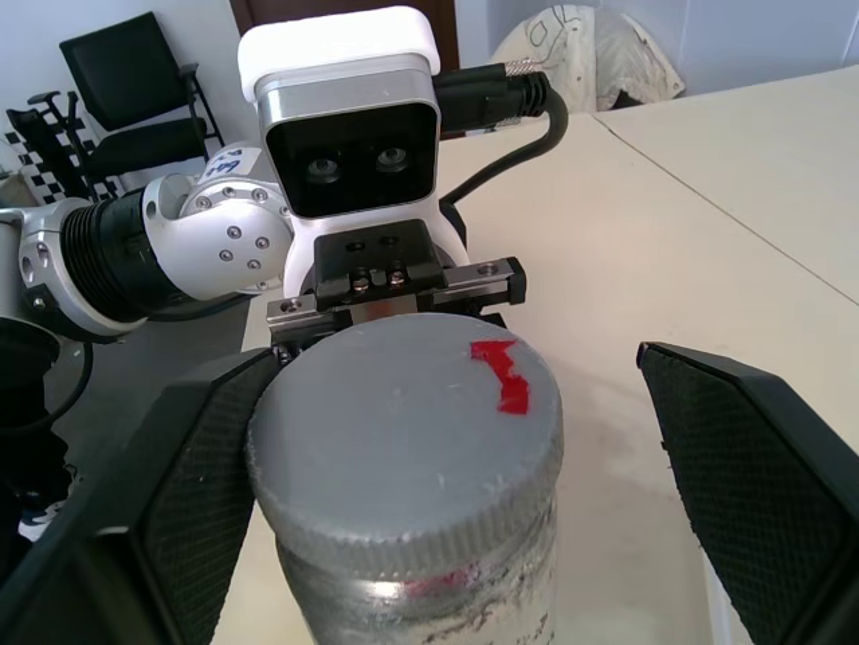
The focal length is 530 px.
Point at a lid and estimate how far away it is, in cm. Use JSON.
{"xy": [404, 450], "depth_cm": 7.4}
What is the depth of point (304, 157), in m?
0.134
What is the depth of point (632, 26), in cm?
106.6
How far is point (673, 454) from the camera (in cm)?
8.9
